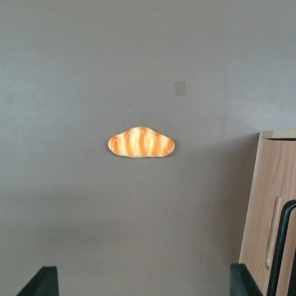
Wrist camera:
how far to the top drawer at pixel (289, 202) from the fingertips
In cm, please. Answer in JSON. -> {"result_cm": 26.1}
